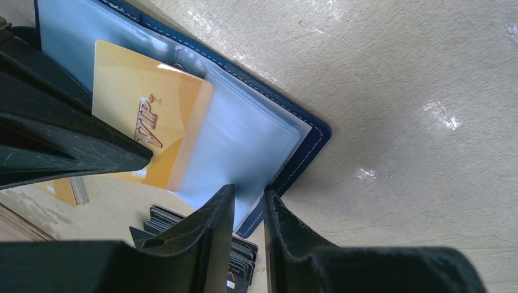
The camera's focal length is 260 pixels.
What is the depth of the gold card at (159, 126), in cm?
13.1
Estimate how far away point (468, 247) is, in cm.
12.6
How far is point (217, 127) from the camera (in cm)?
13.6
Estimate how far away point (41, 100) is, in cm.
11.7
